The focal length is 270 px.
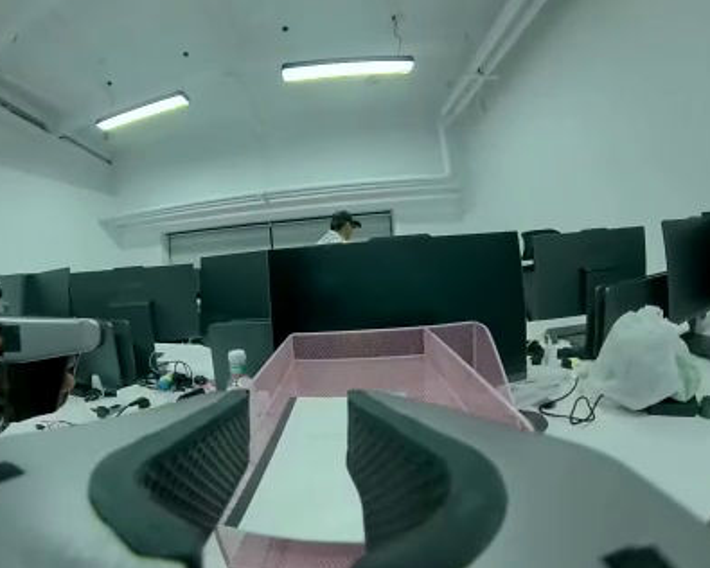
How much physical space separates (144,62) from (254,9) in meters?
1.300

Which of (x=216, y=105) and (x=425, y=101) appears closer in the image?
(x=216, y=105)

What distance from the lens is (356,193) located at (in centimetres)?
315.0

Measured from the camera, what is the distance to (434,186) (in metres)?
3.286

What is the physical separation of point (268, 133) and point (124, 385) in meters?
3.275

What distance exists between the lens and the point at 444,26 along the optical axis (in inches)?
77.48

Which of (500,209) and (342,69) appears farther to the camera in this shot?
(500,209)

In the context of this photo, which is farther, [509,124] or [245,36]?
[509,124]

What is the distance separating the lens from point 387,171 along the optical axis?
10.536 ft

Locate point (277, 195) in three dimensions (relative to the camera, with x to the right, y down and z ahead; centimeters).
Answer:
(-90.0, -105.0, 299.3)

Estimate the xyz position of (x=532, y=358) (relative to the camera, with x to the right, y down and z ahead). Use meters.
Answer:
(0.590, 0.253, 0.843)

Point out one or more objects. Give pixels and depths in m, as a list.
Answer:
- organizer (502, 378): 0.354 m
- notebook (313, 477): 0.191 m

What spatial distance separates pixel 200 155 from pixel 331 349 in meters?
3.715

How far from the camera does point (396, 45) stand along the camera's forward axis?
7.285ft

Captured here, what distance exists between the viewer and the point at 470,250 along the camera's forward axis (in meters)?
0.542

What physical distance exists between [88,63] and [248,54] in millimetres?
1719

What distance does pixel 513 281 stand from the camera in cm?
55.1

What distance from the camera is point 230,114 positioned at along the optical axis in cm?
279.4
